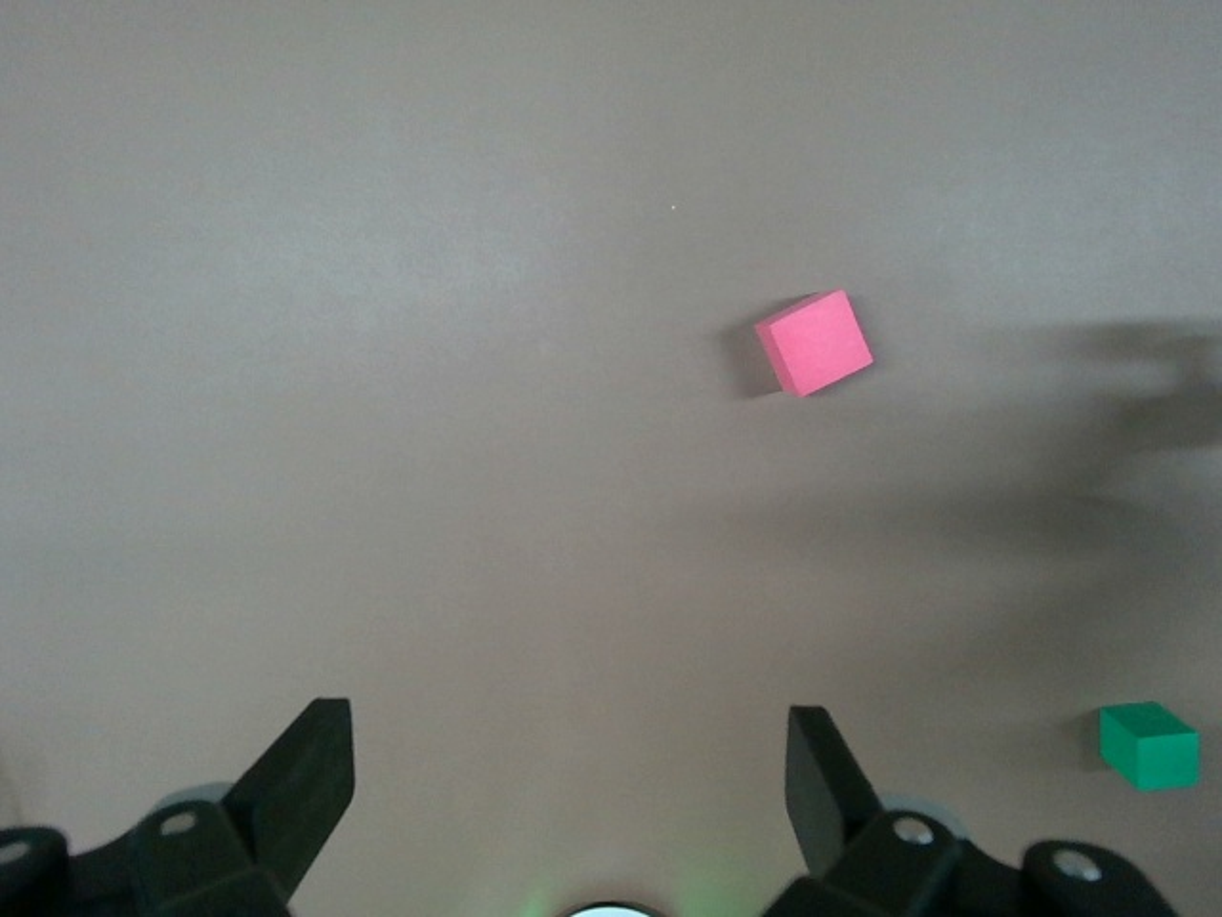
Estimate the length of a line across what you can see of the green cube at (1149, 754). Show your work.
Real size ~ 7.1 cm
Edge pixels: (1149, 703), (1149, 789)
Apparent size = 789 - 703 = 86 px
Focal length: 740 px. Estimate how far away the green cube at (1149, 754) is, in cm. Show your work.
Distance = focal length * real size / apparent size = 740 * 7.1 / 86 = 61.1 cm
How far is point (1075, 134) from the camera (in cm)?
56.6
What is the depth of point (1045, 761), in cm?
66.5
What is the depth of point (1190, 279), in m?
0.585
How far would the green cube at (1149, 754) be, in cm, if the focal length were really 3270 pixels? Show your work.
Distance = focal length * real size / apparent size = 3270 * 7.1 / 86 = 270.0 cm
